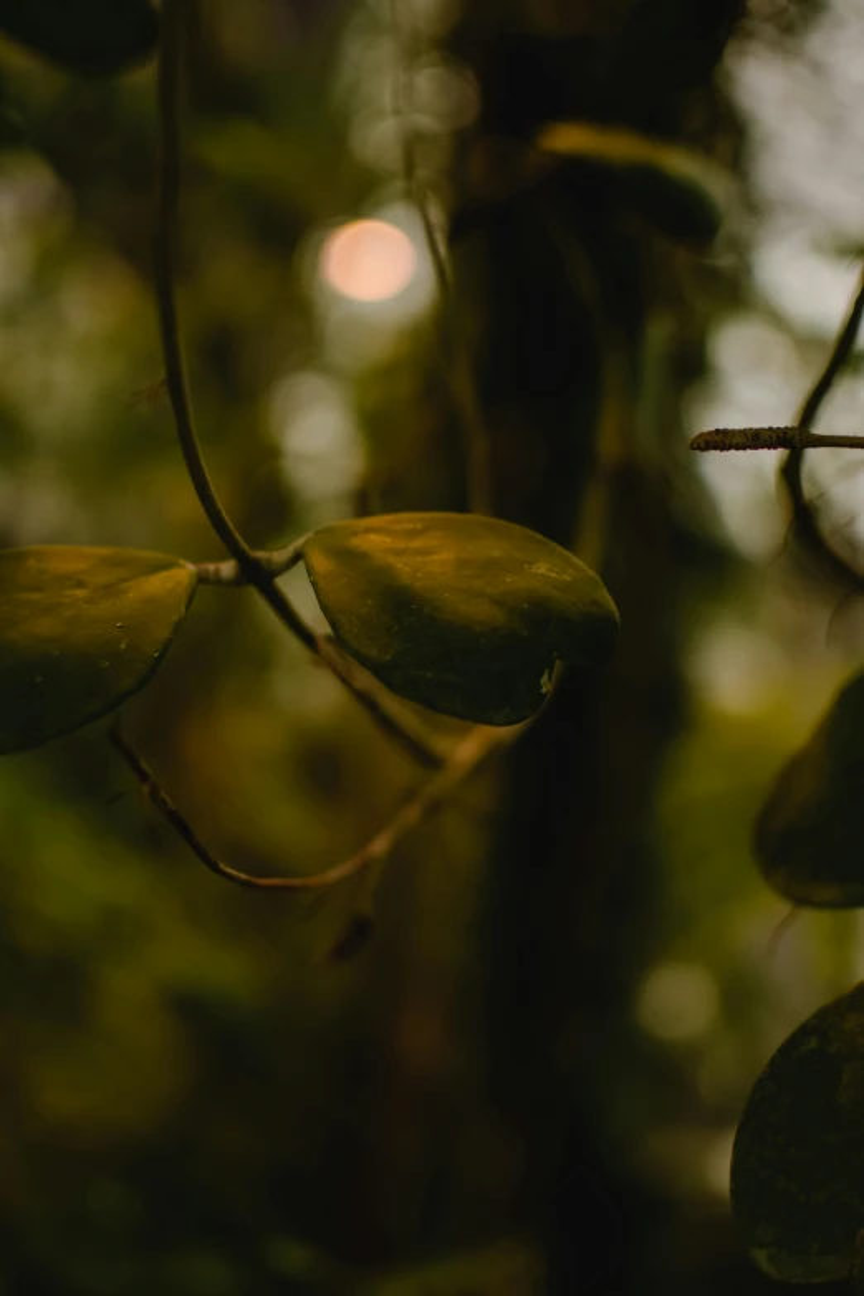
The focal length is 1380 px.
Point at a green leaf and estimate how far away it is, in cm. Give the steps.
Position in the image: (459, 609)
Edges: (307, 566), (611, 649)
Span in pixels = sqrt((611 - 307)^2 + (649 - 566)^2) = 315 px
True span: about 7.0 cm
Distance = focal length * true span / span in pixels = 1380 * 7.0 / 315 = 30.7 cm
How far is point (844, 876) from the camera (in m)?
0.330
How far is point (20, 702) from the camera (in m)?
0.294
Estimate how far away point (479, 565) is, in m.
0.312
